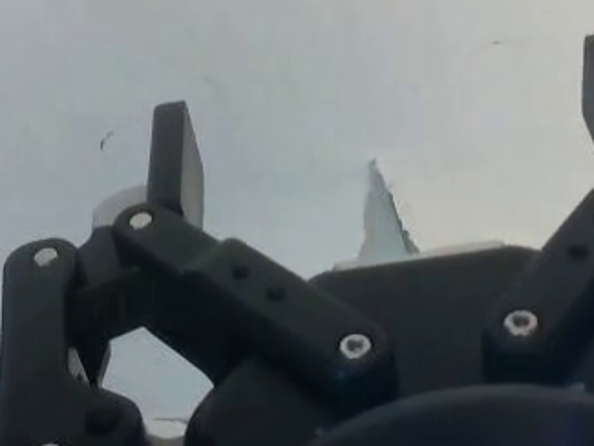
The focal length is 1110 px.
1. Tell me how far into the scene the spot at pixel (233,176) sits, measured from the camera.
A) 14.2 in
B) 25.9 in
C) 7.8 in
B) 25.9 in
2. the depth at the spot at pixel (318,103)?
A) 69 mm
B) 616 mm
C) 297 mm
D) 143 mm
B) 616 mm
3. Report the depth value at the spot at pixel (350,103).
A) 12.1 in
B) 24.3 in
B) 24.3 in
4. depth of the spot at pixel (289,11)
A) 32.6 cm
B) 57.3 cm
B) 57.3 cm
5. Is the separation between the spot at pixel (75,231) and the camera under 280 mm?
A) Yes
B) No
B) No
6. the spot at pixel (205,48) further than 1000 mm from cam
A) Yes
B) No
B) No
